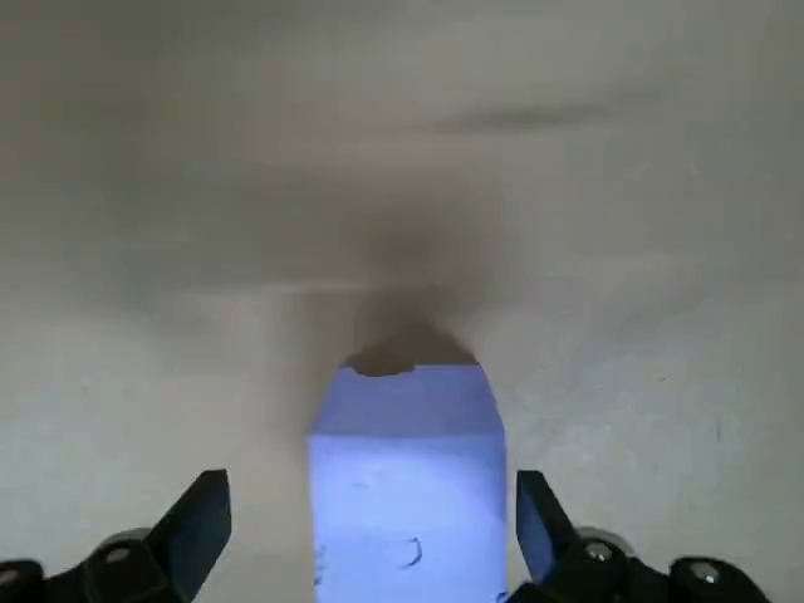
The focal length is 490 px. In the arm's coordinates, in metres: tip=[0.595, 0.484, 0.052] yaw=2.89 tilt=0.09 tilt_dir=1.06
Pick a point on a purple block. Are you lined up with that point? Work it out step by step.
Purple block: at (405, 479)
Spot straight below the gripper: (377, 473)
Gap right in the picture ≈ 0.009 m
Gap up in the picture ≈ 0.009 m
Picture right, in the arm's axes = (cos(yaw), sin(yaw)) = (cos(2.89), sin(2.89)) = (-0.969, 0.249)
Picture up, in the arm's axes = (-sin(yaw), cos(yaw)) = (-0.249, -0.969)
Move = gap right × picture right + gap up × picture up = 0.009 × (-0.969, 0.249) + 0.009 × (-0.249, -0.969) = (-0.011, -0.006) m
Target = tip + move = (0.595, 0.484) + (-0.011, -0.006) = (0.584, 0.478) m
Length of the move = √((-0.011)² + (-0.006)²) = 0.013 m
Lined up (within 0.02 m)? 0.013 < 0.02, so yes
